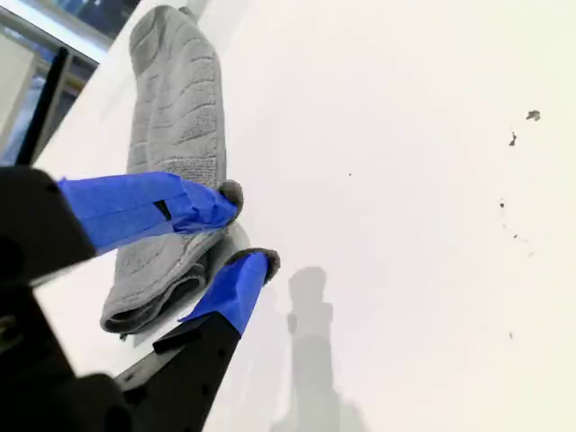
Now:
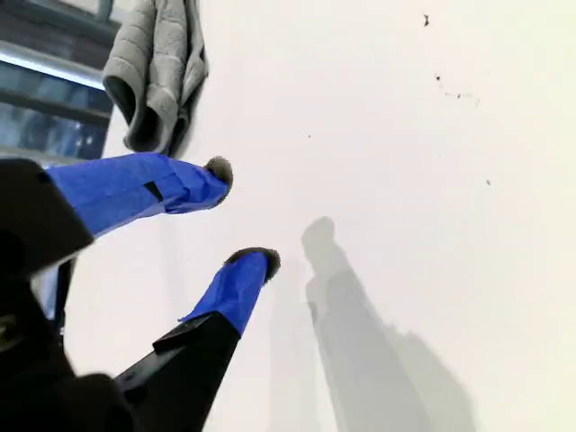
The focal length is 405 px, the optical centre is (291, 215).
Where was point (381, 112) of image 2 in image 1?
[432, 201]
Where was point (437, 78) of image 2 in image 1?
[501, 205]
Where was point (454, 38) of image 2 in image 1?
[533, 176]
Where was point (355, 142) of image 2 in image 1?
[396, 214]
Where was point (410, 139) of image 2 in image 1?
[452, 247]
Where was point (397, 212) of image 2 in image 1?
[412, 307]
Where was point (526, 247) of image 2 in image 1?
[520, 413]
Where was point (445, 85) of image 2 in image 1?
[507, 216]
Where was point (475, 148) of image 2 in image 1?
[511, 296]
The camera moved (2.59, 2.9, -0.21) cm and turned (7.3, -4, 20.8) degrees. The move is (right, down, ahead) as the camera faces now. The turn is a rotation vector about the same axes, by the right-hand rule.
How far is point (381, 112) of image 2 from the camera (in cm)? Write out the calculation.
In image 1: (432, 201)
Lens distortion: small
Corrected for the turn = (432, 201) rotated by (-7.3, 4, -20.8) degrees = (458, 196)
Disparity in y = 196 - 112 = 84 px
Pixels from centre = 196 - 215 = -19 px
Depth = (focal length * move down - pixels from centre * move ahead) / disparity = (405 * 2.9 - (-19) * (-0.21)) / 84 = (1174.5 - 3.99) / 84 = 1170.51 / 84 = 13.9 cm
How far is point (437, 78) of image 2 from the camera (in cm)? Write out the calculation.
In image 1: (501, 205)
Lens distortion: small
Corrected for the turn = (501, 205) rotated by (-7.3, 4, -20.8) degrees = (527, 174)
Disparity in y = 174 - 78 = 96 px
Pixels from centre = 174 - 215 = -41 px
Depth = (focal length * move down - pixels from centre * move ahead) / disparity = (405 * 2.9 - (-41) * (-0.21)) / 96 = (1174.5 - 8.61) / 96 = 1165.89 / 96 = 12.1 cm
